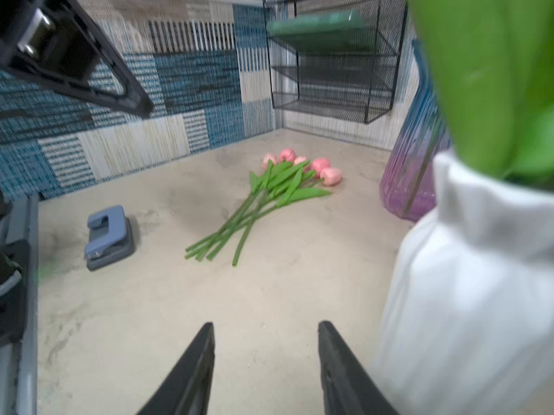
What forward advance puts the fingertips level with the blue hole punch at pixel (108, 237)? Something like 20 cm.
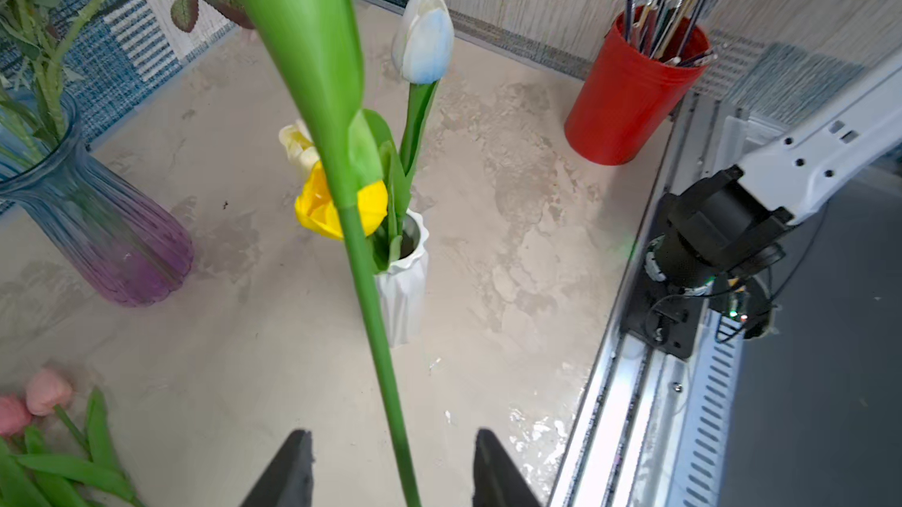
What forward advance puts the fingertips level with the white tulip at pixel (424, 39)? Something like 17 cm.
